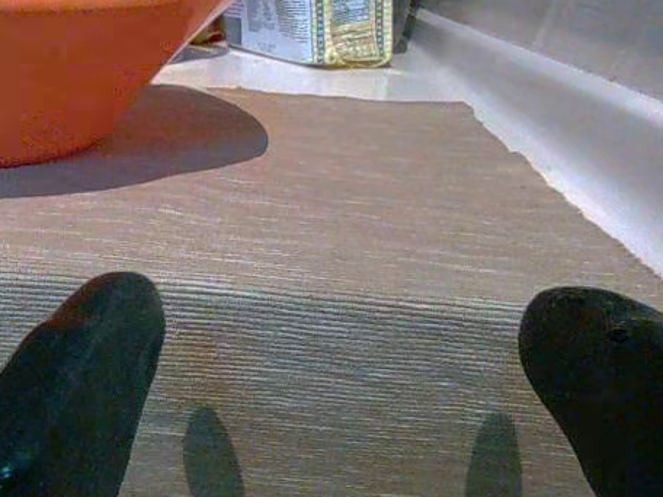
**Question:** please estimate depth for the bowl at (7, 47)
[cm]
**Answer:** Roughly 13.7 cm

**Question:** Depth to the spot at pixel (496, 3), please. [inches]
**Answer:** Roughly 15.2 in

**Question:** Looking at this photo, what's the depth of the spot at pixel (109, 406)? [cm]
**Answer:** Roughly 7.3 cm

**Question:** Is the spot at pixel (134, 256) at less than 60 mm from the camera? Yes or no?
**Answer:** No

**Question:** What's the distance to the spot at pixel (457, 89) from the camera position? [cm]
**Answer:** Roughly 38.1 cm

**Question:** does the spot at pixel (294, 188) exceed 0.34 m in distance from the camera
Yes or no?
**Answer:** No

